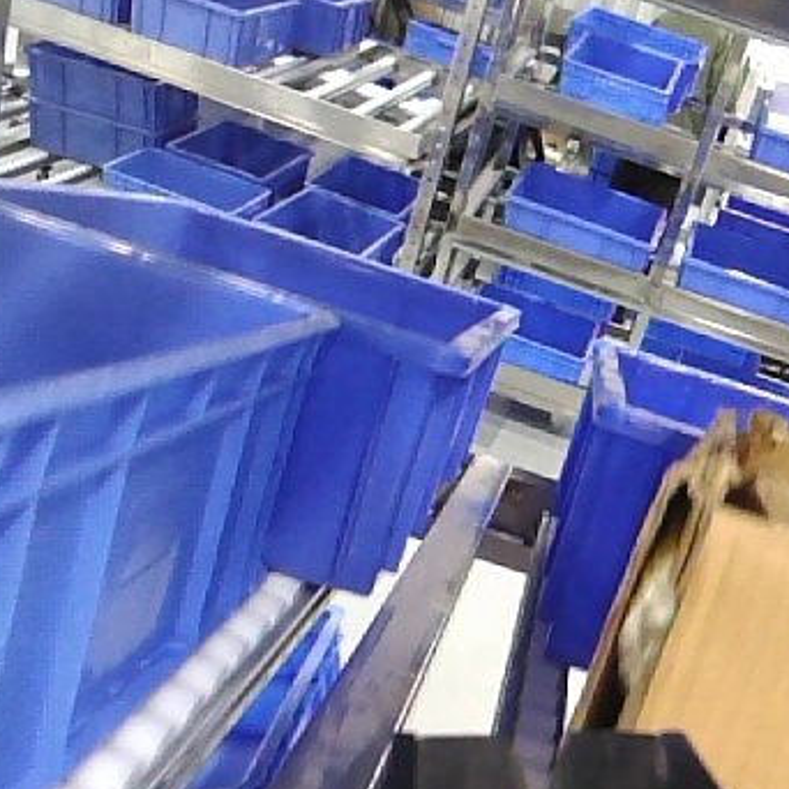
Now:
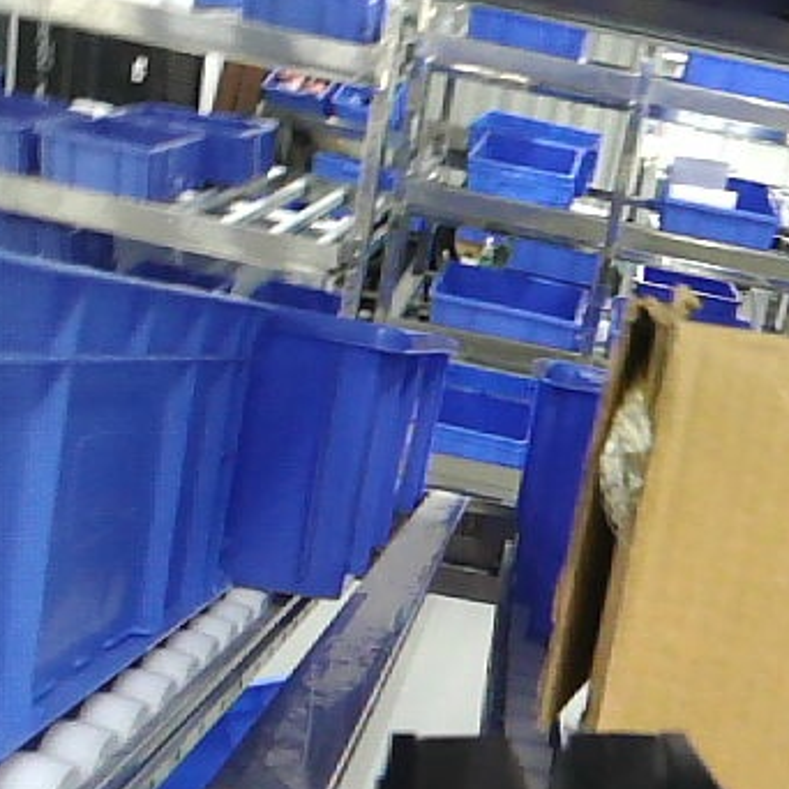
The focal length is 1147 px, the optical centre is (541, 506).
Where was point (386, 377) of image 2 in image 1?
[439, 391]
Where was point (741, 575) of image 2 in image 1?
[742, 756]
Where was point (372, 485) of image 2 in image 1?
[415, 487]
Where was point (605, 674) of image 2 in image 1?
out of view
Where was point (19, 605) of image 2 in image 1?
[61, 671]
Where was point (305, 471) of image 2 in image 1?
[351, 475]
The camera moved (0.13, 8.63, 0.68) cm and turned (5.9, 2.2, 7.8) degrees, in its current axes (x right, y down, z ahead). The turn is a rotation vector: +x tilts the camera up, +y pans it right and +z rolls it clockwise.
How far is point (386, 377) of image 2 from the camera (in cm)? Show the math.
Same point in image 1: (439, 391)
Lens distortion: small
With the camera's turn undone = (439, 391) rotated by (-5.9, -2.2, -7.8) degrees = (388, 527)
Shift in y = 527 - 377 = 150 px
Pixels from centre = 527 - 506 = 21 px
Depth = (focal length * move down - pixels from centre * move ahead) / shift = (1147 * 8.63 - 21 * 0.68) / 150 = (9898.61 - 14.28) / 150 = 9884.33 / 150 = 65.9 cm
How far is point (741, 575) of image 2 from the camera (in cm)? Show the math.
Same point in image 1: (742, 756)
Lens distortion: small
With the camera's turn undone = (742, 756) rotated by (-5.9, -2.2, -7.8) degrees = (743, 853)
Shift in y = 853 - 575 = 278 px
Pixels from centre = 853 - 506 = 347 px
Depth = (focal length * move down - pixels from centre * move ahead) / shift = (1147 * 8.63 - 347 * 0.68) / 278 = (9898.61 - 235.96) / 278 = 9662.65 / 278 = 34.8 cm
